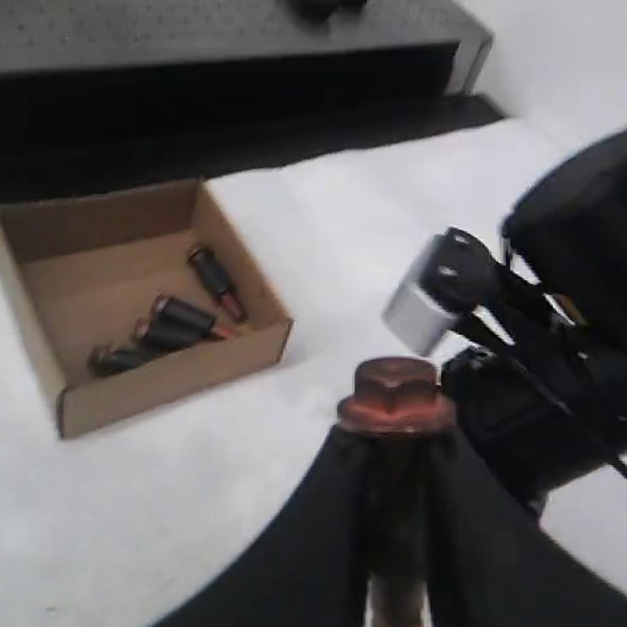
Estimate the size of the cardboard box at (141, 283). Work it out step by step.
Real span ≈ 16.4 cm
Edges: (20, 328), (243, 246)
Span in pixels = sqrt((243 - 20)^2 + (328 - 246)^2) = 238 px
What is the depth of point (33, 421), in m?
0.408
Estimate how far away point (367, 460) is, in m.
0.103
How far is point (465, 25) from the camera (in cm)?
88.8
